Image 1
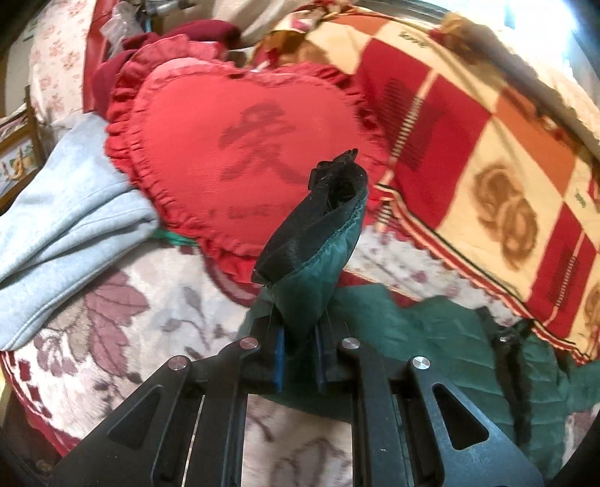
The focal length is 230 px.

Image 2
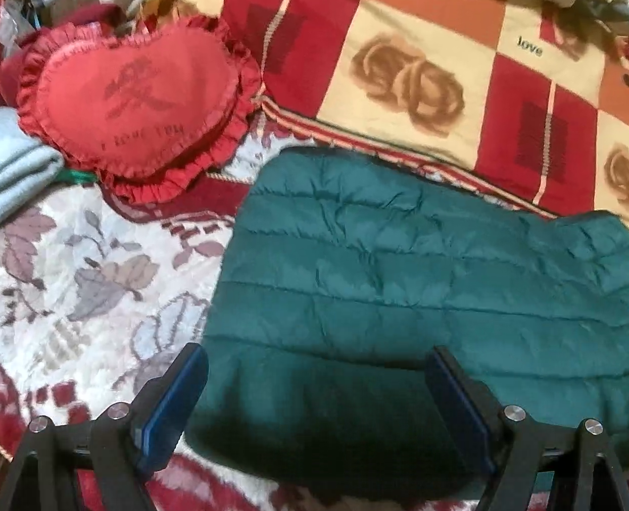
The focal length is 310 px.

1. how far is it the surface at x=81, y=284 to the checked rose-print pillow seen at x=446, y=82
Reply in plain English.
The straight-line distance between the surface at x=81, y=284 and the checked rose-print pillow seen at x=446, y=82 is 63.5 cm.
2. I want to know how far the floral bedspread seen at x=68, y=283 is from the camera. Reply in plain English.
From where the picture was taken, the floral bedspread seen at x=68, y=283 is about 30.9 cm away.
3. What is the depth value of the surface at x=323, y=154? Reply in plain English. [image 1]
Relative to the camera, the surface at x=323, y=154 sits at a depth of 31.1 cm.
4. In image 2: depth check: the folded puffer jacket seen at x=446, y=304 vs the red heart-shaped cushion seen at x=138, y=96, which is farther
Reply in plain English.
Of the pair the folded puffer jacket seen at x=446, y=304 and the red heart-shaped cushion seen at x=138, y=96, the one farther out is the red heart-shaped cushion.
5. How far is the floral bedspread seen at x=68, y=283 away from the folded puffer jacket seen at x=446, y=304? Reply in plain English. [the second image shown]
The folded puffer jacket seen at x=446, y=304 lies at a distance from the floral bedspread seen at x=68, y=283 of about 41.9 cm.
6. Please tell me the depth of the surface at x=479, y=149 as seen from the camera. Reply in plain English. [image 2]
Seen from the camera, the surface at x=479, y=149 lies at a depth of 44.7 cm.
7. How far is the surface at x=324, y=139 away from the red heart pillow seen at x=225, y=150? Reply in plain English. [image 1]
As the crow flies, the surface at x=324, y=139 to the red heart pillow seen at x=225, y=150 is 14.1 cm.
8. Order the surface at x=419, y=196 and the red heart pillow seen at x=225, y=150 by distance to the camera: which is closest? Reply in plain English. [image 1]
In the comparison between the surface at x=419, y=196 and the red heart pillow seen at x=225, y=150, the closer to the camera is the red heart pillow seen at x=225, y=150.
